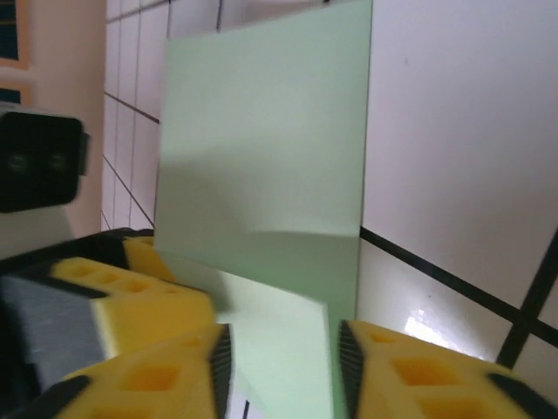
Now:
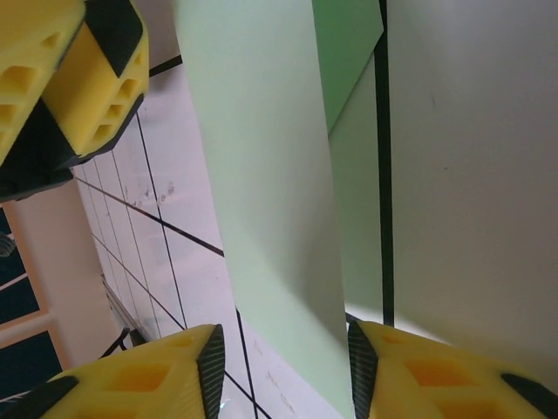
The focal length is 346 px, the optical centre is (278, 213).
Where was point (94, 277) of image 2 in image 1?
hidden
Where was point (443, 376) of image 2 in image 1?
on the gripper
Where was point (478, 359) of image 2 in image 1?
on the gripper
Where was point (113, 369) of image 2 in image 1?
on the gripper
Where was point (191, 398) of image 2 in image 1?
on the gripper
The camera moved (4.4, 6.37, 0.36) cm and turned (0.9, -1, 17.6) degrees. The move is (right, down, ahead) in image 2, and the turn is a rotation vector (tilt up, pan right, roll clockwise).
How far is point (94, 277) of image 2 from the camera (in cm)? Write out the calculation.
Match in image 1: hidden, so can't triangulate
Estimated depth: about 65.2 cm
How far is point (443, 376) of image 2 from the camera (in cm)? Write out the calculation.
Match in image 1: it moves with the camera, so can't triangulate
Estimated depth: about 6.9 cm
